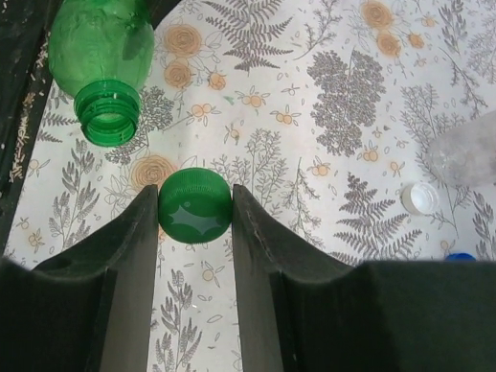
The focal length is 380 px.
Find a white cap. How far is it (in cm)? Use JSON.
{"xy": [420, 197], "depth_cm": 36.4}
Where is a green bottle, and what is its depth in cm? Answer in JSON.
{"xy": [101, 40], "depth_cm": 18.6}
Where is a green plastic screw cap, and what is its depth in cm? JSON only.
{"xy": [194, 203], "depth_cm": 14.0}
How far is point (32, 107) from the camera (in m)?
0.348
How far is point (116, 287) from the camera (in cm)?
6.5
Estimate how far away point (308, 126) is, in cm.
38.1
